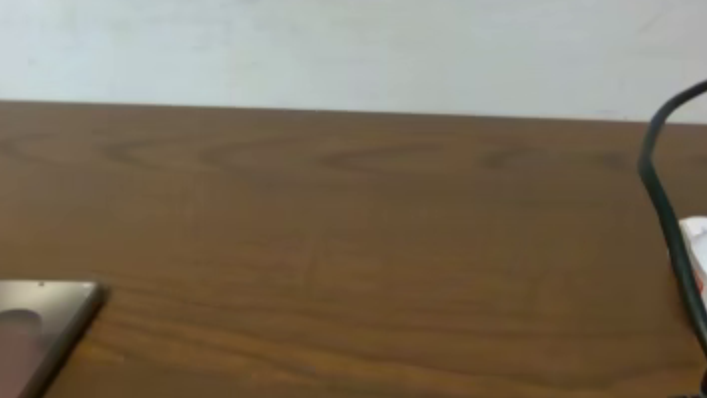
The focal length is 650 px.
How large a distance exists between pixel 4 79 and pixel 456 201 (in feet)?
1.609

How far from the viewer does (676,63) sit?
55.4 cm

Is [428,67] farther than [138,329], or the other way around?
[428,67]

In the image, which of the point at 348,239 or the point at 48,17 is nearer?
the point at 348,239

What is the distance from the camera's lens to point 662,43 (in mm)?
547

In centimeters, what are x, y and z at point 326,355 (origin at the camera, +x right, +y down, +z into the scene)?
(-1.4, 8.2, 34.0)

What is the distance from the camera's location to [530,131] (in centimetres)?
57.5

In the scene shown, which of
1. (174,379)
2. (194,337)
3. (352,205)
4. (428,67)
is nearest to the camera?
(174,379)

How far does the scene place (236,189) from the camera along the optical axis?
0.500 meters

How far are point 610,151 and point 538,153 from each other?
59mm

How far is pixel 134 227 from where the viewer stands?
1.494 ft

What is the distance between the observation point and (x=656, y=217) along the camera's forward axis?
44.9 cm

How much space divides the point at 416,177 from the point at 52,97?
1.315 ft

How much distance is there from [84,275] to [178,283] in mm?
65

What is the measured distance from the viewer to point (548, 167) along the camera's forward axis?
0.515 metres

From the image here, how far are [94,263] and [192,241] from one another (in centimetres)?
6.4

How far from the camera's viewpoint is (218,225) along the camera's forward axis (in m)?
0.455

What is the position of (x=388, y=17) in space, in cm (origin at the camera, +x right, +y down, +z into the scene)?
(3.0, -15.7, 56.4)

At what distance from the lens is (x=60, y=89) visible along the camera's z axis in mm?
657

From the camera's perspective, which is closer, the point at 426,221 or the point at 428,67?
the point at 426,221

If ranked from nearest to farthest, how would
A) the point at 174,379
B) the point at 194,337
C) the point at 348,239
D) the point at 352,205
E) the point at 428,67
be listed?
the point at 174,379, the point at 194,337, the point at 348,239, the point at 352,205, the point at 428,67

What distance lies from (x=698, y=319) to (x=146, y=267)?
0.325 metres

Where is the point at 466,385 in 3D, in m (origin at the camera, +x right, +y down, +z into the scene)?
(0.056, 0.092, 0.320)
